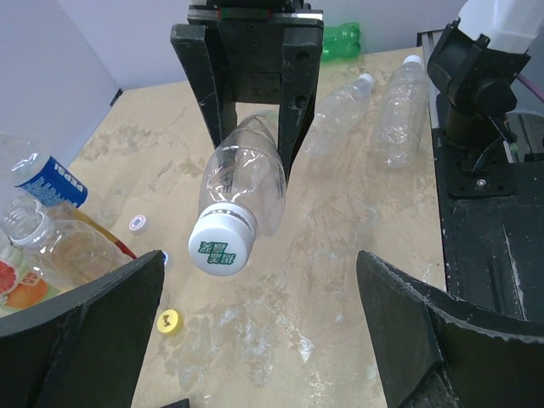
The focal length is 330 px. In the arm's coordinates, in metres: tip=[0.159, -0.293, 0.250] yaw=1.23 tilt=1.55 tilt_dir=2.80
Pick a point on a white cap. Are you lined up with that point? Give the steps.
White cap: at (222, 240)
Going straight down, the gripper lands at: (339, 381)
Error right in the picture ~ -0.016 m
Error up in the picture ~ 0.010 m
Picture right, in the arm's axes = (cos(yaw), sin(yaw)) = (cos(1.23), sin(1.23)) = (0.334, 0.942)
Picture up, in the arm's axes = (-sin(yaw), cos(yaw)) = (-0.942, 0.334)
Move = error right * picture right + error up * picture up = -0.016 * (0.334, 0.942) + 0.010 * (-0.942, 0.334) = (-0.015, -0.012) m
Goal = tip + move = (0.159, -0.293) + (-0.015, -0.012) = (0.144, -0.305) m
Length of the move = sqrt((-0.015)**2 + (-0.012)**2) = 0.019 m
Lined up (within 0.02 m)? 0.019 < 0.02, so yes
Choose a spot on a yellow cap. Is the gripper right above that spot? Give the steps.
Yellow cap: at (171, 320)
Going straight down, the gripper lands at: (339, 381)
Error right in the picture ~ -0.190 m
Error up in the picture ~ 0.077 m
Picture right, in the arm's axes = (cos(yaw), sin(yaw)) = (cos(1.23), sin(1.23)) = (0.334, 0.942)
Picture up, in the arm's axes = (-sin(yaw), cos(yaw)) = (-0.942, 0.334)
Move = error right * picture right + error up * picture up = -0.190 * (0.334, 0.942) + 0.077 * (-0.942, 0.334) = (-0.136, -0.153) m
Goal = tip + move = (0.159, -0.293) + (-0.136, -0.153) = (0.023, -0.446) m
Length of the move = sqrt((-0.136)**2 + (-0.153)**2) = 0.205 m
Lined up (within 0.02 m)? 0.205 >= 0.02, so no
